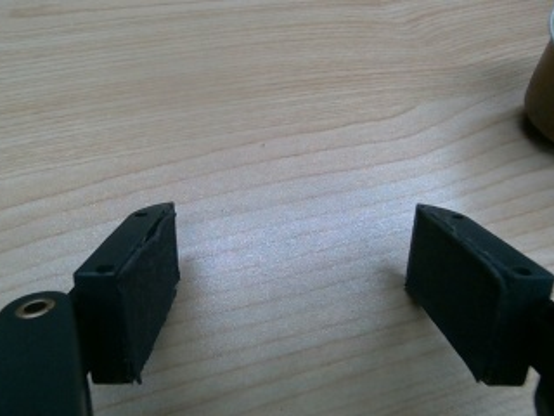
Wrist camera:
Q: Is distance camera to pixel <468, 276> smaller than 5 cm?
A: no
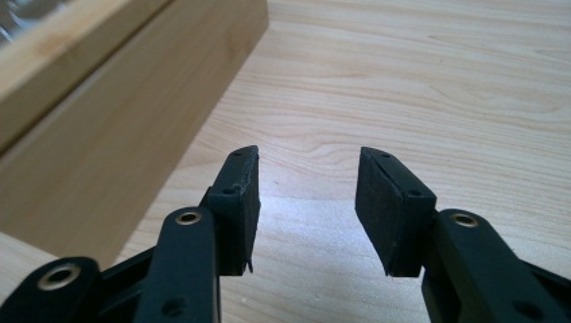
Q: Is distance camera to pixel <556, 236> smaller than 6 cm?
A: no
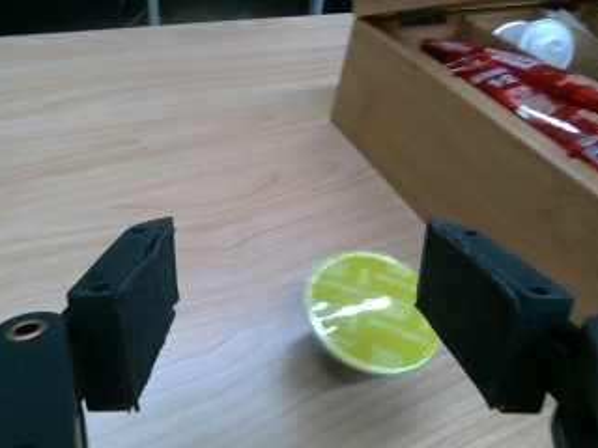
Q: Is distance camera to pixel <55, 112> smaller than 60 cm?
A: yes
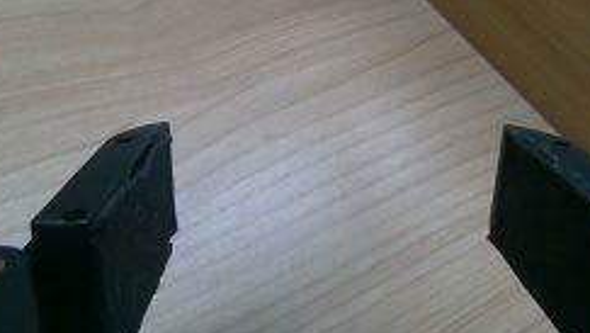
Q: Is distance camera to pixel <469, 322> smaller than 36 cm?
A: yes
